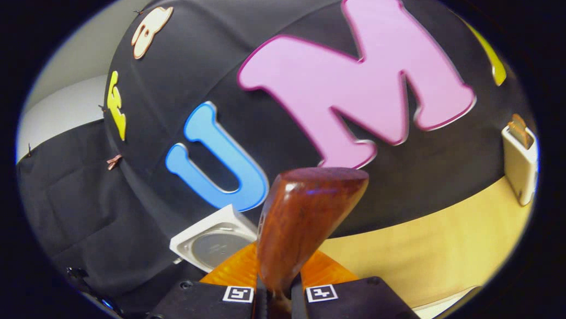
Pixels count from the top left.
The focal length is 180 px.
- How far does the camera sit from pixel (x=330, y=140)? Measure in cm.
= 30.9
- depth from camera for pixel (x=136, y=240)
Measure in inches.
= 21.1
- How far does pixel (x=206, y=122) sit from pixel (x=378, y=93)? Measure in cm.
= 34.4
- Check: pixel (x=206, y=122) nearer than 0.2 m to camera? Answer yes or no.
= No
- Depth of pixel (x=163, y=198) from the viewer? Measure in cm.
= 61.8
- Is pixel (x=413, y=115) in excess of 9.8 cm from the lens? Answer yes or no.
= Yes
